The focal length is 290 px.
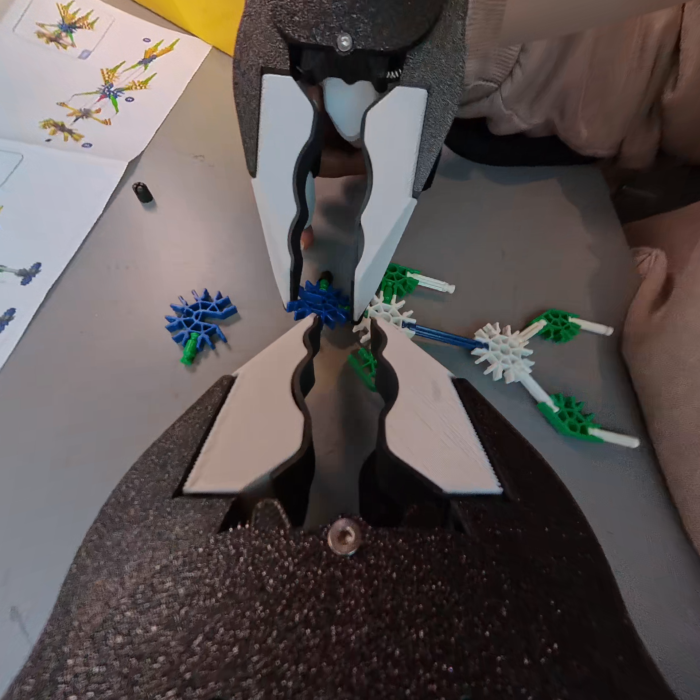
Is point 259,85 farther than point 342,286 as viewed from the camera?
No

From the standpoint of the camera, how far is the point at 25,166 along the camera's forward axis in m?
0.20

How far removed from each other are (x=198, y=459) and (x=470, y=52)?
11.10 inches

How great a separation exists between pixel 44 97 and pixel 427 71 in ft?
0.98

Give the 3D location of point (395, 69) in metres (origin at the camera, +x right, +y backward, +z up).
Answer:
(0.020, -0.129, 0.124)

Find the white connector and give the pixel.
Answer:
(390,312)

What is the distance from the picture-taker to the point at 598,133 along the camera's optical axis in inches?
9.71

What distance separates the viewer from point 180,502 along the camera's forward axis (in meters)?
0.06

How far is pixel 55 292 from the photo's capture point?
0.17 metres

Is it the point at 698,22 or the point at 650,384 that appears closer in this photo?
the point at 650,384

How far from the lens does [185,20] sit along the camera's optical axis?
27.7cm

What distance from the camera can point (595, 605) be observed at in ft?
0.16

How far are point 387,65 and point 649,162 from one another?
1.009 feet

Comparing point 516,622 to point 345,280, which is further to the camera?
point 345,280

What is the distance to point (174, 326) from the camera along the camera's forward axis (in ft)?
0.53

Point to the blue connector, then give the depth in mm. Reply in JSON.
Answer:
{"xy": [320, 304], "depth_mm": 169}

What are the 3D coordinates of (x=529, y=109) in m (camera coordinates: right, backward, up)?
(0.143, -0.233, 0.191)

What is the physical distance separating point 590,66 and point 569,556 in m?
0.32

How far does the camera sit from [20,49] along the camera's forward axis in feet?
0.78
